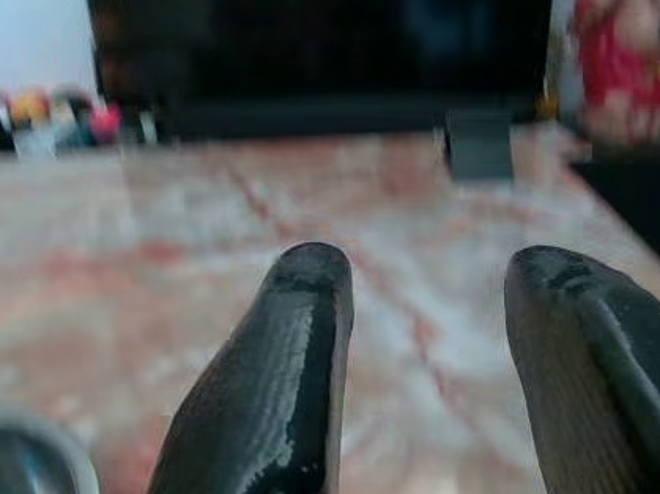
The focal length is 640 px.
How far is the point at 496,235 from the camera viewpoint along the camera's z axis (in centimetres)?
54.5

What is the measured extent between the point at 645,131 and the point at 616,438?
1499 mm

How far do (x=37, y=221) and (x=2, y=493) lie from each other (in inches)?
17.82

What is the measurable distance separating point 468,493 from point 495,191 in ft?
1.373

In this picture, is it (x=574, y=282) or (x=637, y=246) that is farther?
(x=637, y=246)

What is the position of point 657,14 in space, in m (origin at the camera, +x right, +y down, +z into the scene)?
(0.675, -0.478, 1.339)

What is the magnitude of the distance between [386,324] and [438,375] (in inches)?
2.58

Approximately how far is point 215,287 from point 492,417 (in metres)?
0.240

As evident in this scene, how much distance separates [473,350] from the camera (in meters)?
0.385

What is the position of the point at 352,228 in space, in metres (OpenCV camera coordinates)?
(0.020, -0.016, 0.580)

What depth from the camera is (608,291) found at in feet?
0.245

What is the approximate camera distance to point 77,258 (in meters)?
0.551

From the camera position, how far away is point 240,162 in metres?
0.817

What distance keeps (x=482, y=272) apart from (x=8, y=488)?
34.3cm

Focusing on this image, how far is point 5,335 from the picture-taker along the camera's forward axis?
434 mm

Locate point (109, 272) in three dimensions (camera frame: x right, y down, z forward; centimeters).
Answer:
(-17.9, 2.1, 52.0)

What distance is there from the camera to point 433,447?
12.09 inches

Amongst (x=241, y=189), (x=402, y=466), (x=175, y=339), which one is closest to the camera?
(x=402, y=466)

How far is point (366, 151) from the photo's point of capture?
822 millimetres

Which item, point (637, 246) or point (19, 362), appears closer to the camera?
point (19, 362)

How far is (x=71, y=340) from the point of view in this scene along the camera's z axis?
424 mm

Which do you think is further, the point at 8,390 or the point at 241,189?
the point at 241,189

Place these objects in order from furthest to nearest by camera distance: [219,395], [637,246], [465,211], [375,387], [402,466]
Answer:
[465,211]
[637,246]
[375,387]
[402,466]
[219,395]
